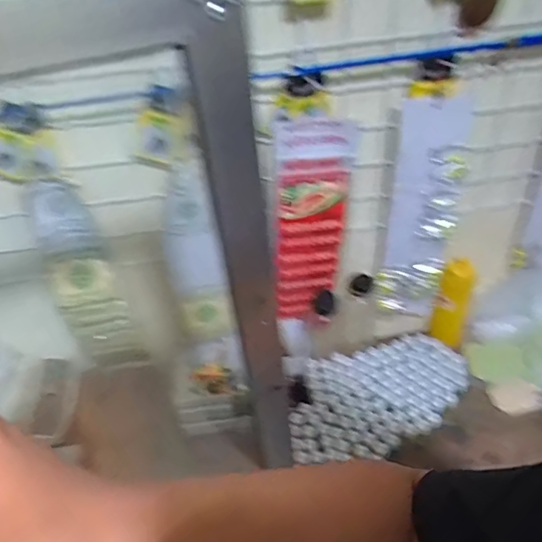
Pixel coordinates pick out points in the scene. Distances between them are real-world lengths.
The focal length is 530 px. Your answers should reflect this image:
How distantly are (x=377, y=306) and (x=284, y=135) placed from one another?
0.386 metres

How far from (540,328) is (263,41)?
671 mm

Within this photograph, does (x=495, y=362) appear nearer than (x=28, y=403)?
No

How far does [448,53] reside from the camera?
25.44 inches

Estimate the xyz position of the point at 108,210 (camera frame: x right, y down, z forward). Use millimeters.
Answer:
(-221, -82, 715)

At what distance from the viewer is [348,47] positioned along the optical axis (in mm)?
659

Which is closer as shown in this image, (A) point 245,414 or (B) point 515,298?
(A) point 245,414

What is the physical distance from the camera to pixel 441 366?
0.911m

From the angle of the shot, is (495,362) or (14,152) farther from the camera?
(495,362)

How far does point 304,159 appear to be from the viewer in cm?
71.0

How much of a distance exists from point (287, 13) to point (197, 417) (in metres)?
0.611

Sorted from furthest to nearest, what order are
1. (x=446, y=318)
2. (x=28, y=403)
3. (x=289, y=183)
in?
(x=446, y=318) → (x=28, y=403) → (x=289, y=183)

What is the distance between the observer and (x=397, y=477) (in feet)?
1.224

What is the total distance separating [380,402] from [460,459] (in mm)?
147

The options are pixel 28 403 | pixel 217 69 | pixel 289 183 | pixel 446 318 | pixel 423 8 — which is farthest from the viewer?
pixel 446 318

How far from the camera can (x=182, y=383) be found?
85.0 centimetres

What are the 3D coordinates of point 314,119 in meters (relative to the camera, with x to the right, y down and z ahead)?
(0.057, -0.198, 0.687)

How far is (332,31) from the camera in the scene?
643 mm

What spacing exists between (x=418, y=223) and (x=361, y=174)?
0.122 meters

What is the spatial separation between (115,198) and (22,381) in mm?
352

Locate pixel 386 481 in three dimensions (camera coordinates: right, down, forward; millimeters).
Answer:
(82, 150, 374)

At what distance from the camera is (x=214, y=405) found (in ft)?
2.782

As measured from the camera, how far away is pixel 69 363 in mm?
931
